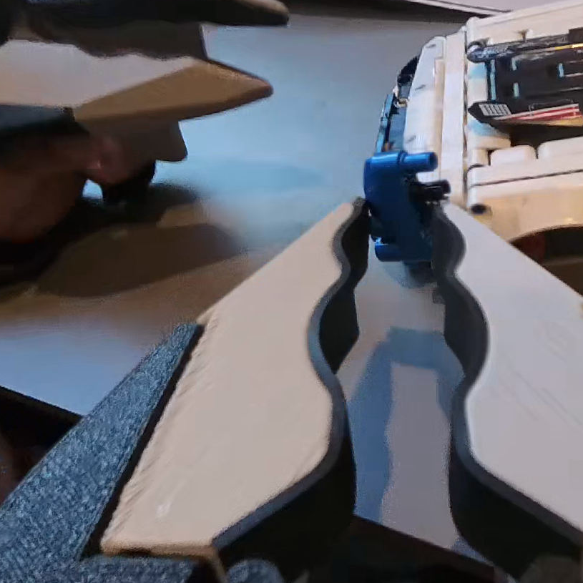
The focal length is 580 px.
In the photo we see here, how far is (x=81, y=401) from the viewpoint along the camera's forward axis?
0.262 meters

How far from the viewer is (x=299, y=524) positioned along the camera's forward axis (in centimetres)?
7.0

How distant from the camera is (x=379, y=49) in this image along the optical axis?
32.8 centimetres

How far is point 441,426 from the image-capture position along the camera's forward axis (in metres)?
0.188

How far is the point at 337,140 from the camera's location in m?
0.295

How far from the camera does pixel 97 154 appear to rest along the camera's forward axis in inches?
10.04

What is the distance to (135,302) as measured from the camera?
11.18 inches

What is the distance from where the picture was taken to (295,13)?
1.280 ft
